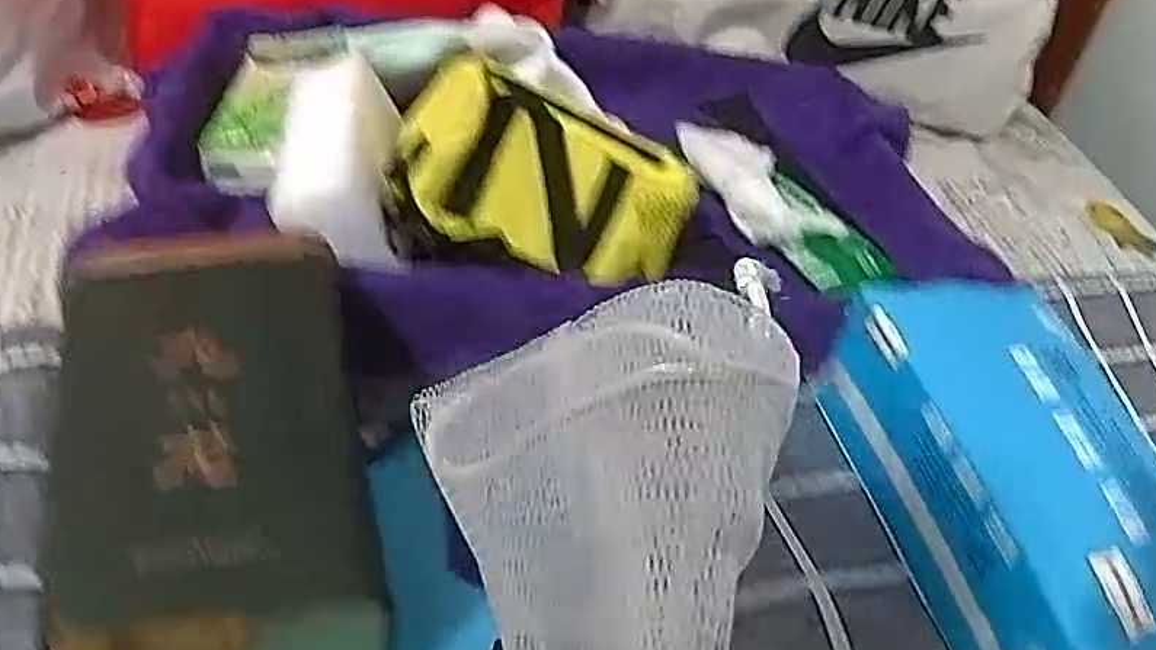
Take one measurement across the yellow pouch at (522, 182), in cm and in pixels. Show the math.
Physical span ≈ 11.2 cm
Endpoints: (398, 121), (673, 257)
Span in pixels = √((673 - 398)² + (257 - 121)²) = 307 px
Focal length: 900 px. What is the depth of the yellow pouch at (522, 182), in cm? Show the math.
Depth = focal length × physical span / span in pixels = 900 × 11.2 / 307 = 32.8 cm
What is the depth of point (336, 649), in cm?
18.9
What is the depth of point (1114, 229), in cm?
50.4
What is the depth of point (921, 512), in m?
0.274
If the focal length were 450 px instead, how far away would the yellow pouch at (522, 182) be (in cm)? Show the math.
Depth = focal length × physical span / span in pixels = 450 × 11.2 / 307 = 16.4 cm
